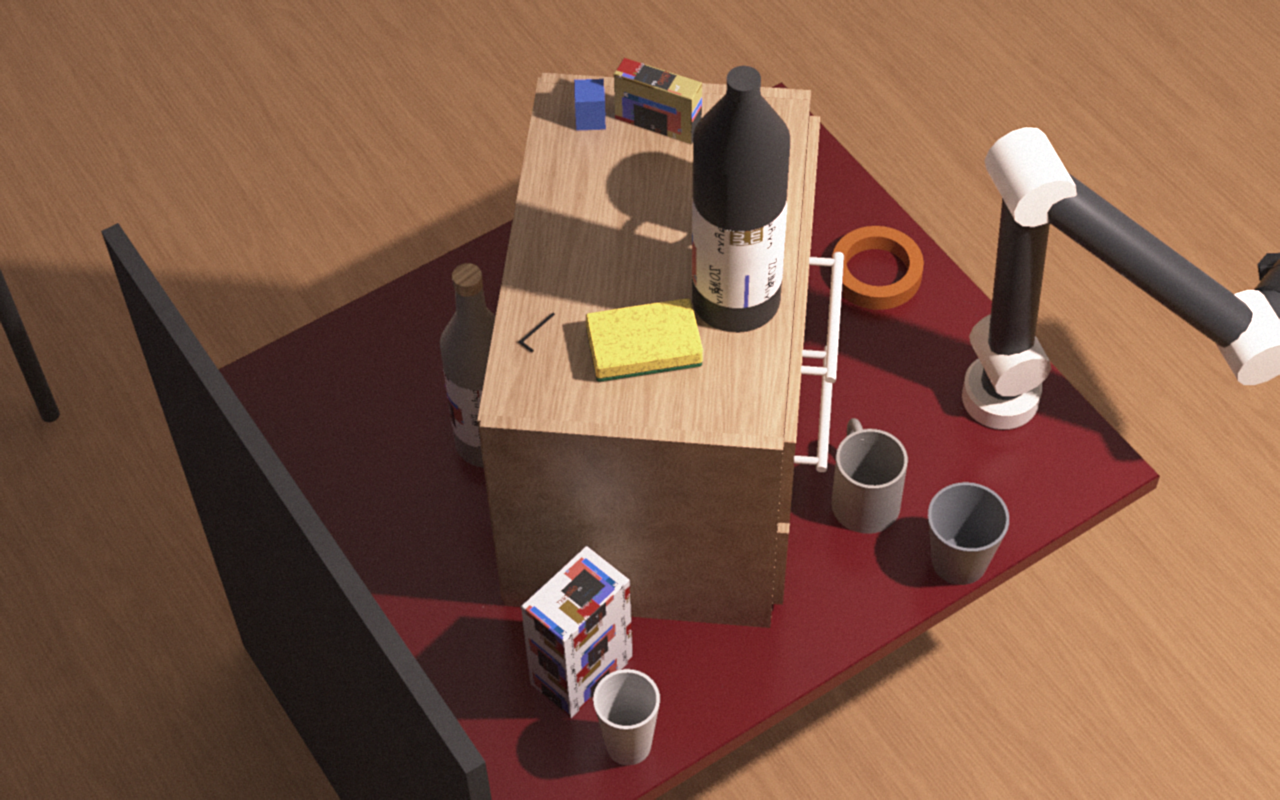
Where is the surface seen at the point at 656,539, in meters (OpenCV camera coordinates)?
(0.017, 0.141, 2.191)

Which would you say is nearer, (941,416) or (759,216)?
(759,216)

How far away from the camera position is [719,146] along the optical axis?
75.51 inches

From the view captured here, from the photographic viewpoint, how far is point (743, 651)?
230.0cm

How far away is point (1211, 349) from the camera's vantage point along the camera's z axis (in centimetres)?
327.5

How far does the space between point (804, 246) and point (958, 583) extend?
42.1 cm

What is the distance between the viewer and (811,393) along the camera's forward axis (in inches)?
98.04

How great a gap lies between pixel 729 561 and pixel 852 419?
0.859 ft

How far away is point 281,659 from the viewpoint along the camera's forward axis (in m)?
2.69

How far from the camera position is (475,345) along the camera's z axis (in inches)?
89.39

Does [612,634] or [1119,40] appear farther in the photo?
[1119,40]

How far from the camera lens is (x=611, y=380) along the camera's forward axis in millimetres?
2082

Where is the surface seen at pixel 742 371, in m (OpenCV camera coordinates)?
(0.099, -0.027, 2.087)

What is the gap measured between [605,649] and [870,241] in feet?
2.17

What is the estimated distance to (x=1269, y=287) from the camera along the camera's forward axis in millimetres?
2275

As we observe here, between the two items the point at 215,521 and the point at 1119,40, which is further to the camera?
the point at 1119,40

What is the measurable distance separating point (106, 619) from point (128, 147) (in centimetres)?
88.4

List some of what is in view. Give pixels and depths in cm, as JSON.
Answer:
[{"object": "sponge", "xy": [643, 340], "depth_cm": 207.9}, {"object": "box", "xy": [657, 100], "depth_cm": 222.2}]
